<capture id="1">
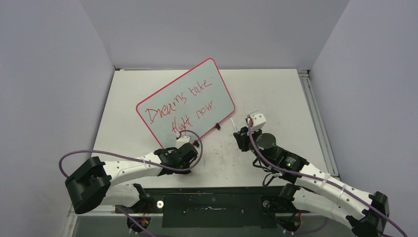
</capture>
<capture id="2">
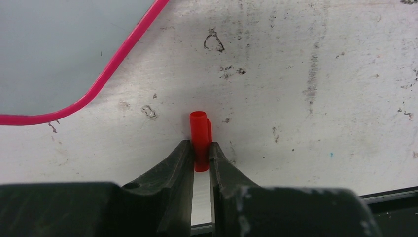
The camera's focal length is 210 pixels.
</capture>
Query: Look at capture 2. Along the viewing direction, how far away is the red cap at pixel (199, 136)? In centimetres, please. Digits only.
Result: 13.9
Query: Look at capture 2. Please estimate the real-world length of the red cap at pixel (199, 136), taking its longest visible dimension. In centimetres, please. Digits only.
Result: 4.3
